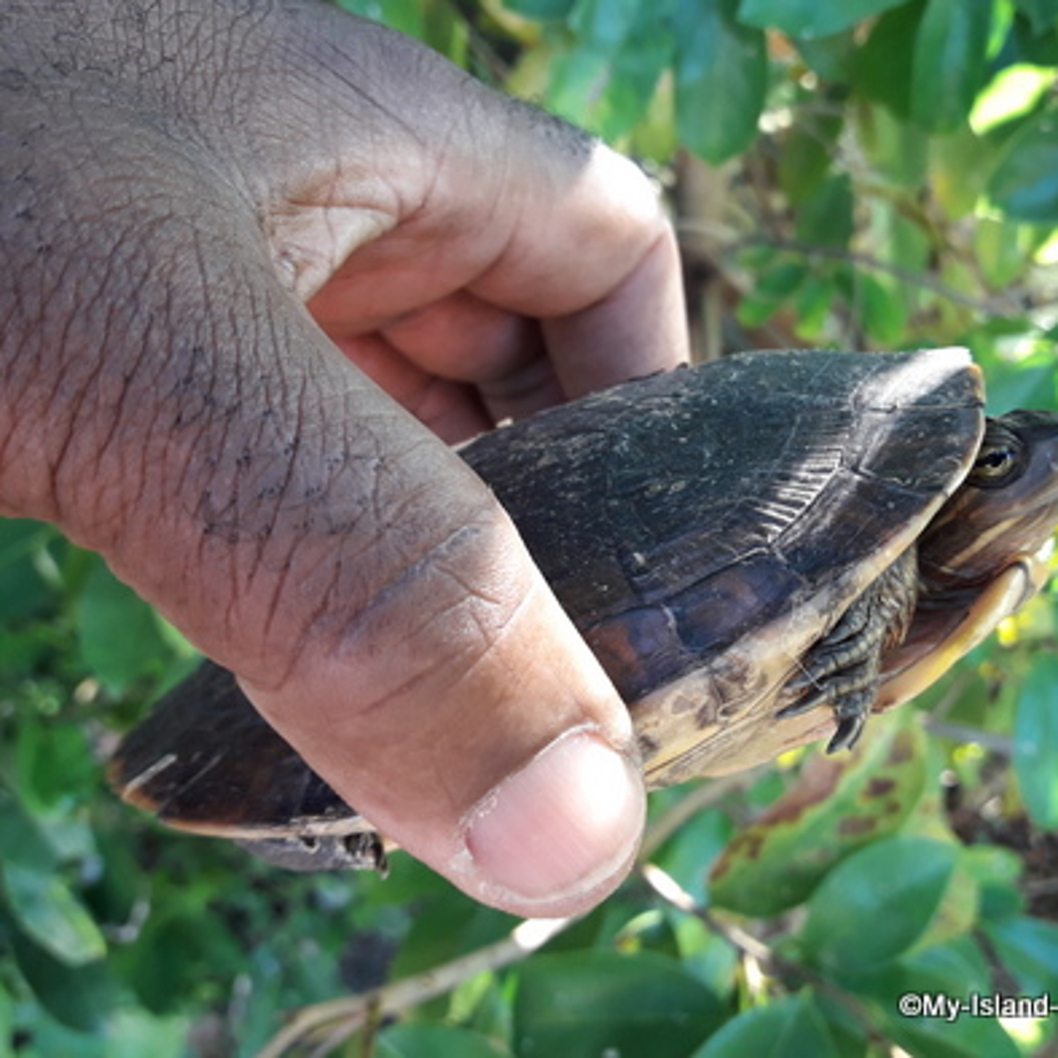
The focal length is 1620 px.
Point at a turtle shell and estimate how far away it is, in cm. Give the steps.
Position in the image: (651, 567)
Edges: (151, 809), (981, 406)
Size in pixels = sqrt((981 - 151)^2 + (809 - 406)^2) = 923 px
True size: about 13.6 cm
Distance from the camera = focal length * true size / size in pixels = 1620 * 13.6 / 923 = 23.9 cm
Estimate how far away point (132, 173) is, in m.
0.20
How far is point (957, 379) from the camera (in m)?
0.26
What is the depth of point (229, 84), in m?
0.23
